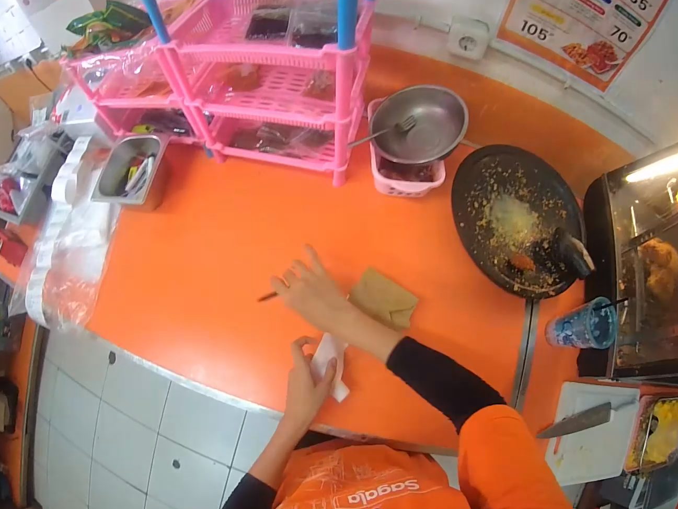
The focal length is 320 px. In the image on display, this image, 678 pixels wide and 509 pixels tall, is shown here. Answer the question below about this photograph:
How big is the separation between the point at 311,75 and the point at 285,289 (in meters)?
0.40

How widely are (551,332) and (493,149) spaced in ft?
1.41

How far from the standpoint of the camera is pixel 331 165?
60.0cm

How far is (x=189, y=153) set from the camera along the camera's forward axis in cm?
67.3

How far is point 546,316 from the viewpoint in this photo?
0.60 metres

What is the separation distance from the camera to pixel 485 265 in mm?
565

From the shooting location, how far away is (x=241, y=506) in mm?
337

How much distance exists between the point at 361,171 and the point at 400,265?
213 mm

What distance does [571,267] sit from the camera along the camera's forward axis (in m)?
0.56

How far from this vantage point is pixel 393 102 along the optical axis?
61.5 centimetres

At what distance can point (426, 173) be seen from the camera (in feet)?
2.15

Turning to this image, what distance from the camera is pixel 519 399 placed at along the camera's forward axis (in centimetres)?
52.9

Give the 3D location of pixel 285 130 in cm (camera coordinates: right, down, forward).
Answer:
(-11.5, -27.0, 65.2)

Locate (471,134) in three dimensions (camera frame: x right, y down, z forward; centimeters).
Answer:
(34.4, -31.0, 73.6)

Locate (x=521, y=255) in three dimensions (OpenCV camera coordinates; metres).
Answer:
(0.372, 0.000, 0.579)

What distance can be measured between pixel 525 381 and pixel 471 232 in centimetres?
33.0
